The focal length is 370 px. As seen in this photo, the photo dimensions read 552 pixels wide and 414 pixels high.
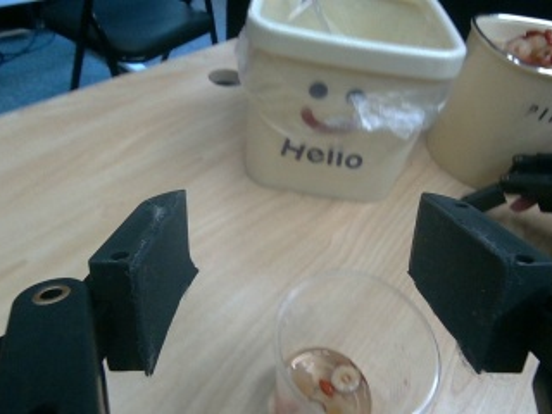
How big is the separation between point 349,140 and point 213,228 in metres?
0.132

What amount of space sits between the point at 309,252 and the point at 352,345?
0.091 metres

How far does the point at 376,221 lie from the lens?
1.110 feet

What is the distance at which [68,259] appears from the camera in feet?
0.890

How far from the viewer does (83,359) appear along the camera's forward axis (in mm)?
52

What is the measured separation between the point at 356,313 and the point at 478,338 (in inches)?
5.02

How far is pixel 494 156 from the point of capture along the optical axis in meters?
0.360

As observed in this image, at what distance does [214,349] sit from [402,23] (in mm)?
344

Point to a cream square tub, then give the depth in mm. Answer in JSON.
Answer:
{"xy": [345, 95], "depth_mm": 272}

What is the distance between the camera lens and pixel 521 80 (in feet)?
1.022

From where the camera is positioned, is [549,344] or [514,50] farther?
[514,50]

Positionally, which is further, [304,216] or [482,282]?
[304,216]

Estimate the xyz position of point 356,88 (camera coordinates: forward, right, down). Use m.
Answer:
(0.267, 0.057, -0.084)

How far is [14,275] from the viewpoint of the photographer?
257 millimetres

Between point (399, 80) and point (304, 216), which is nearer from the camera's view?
point (399, 80)

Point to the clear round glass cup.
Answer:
(356, 344)

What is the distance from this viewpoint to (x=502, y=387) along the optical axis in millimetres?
245

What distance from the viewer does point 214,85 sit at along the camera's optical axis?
47.2 centimetres

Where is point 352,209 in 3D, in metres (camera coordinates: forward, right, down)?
(0.345, 0.070, 0.002)
